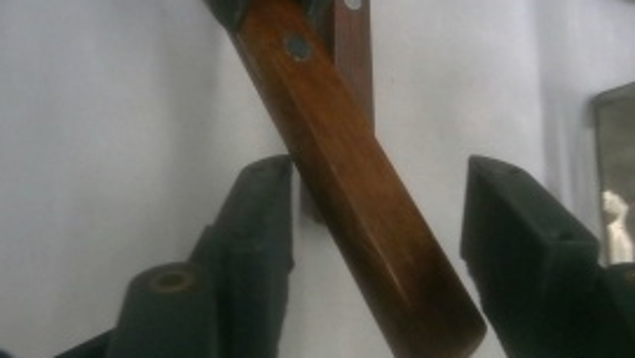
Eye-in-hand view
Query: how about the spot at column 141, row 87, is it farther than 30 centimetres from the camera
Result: No.
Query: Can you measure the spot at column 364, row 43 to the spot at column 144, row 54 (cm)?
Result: 5.7 centimetres.
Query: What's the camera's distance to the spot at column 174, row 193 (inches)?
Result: 4.7 inches.
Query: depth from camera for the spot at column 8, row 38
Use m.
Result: 0.110 metres.
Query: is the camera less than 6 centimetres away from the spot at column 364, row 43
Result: No.
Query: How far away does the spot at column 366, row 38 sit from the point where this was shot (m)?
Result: 0.138 metres.
